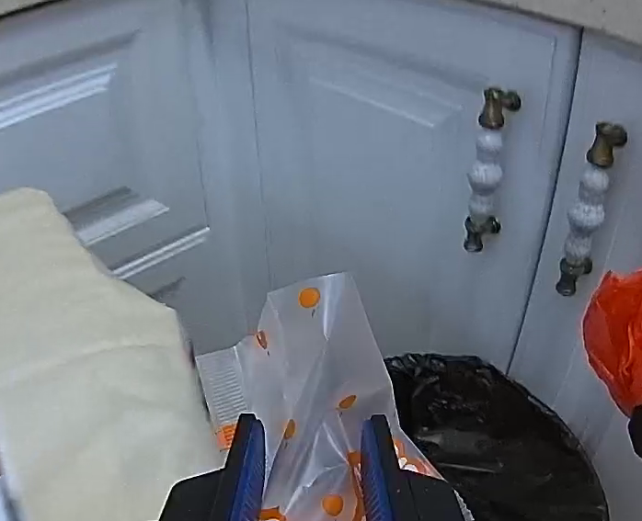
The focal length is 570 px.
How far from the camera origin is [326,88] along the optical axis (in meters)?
0.480

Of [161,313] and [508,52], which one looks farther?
[508,52]

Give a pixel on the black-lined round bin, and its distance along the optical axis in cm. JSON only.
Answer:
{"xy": [507, 482], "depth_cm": 41.9}

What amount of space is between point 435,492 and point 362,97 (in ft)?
1.308

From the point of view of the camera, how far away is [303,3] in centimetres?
45.3

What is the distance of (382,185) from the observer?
47.2 cm

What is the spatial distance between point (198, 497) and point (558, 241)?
0.329 m

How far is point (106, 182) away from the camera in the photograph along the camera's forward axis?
57.3 centimetres

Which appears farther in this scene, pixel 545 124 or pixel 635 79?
pixel 545 124

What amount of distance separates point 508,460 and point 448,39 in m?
0.332

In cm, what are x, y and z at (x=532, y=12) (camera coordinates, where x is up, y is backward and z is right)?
(14.8, -29.7, 12.4)

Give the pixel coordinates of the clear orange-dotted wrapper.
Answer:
(314, 400)

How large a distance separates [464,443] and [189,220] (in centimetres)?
40.9

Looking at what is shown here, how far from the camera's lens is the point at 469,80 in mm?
358

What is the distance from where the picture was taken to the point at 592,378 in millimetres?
378

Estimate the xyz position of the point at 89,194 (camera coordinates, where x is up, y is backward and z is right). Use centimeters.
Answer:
(7.2, -56.5, -24.4)

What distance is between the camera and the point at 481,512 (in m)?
0.398

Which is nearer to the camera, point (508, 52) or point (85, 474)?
point (85, 474)

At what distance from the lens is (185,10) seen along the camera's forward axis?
53.7 cm
